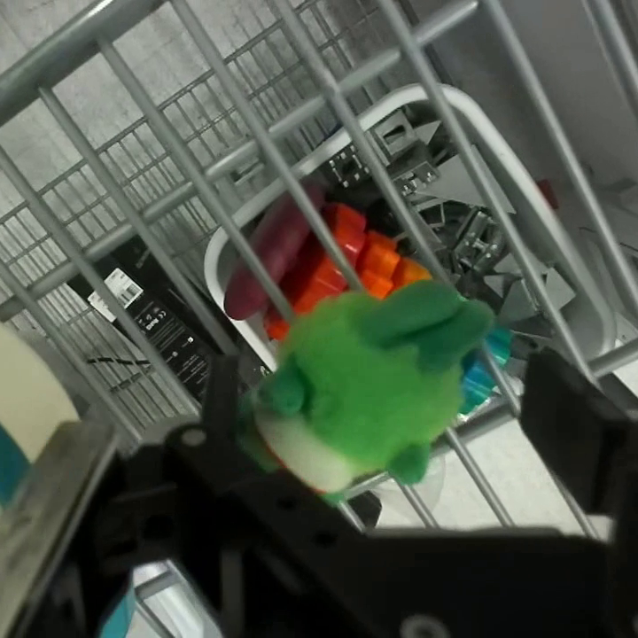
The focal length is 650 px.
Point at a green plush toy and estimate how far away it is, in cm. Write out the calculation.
Location: (349, 413)
Edges: (283, 340), (451, 424)
Apparent span = √((451 − 283)² + (424 − 340)²) = 188 px
Real span ≈ 4.7 cm
Depth = focal length × real span ÷ apparent span = 650 × 4.7 ÷ 188 = 16.2 cm
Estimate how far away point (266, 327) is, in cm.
67.0
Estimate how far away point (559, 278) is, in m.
0.688
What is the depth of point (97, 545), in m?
0.106
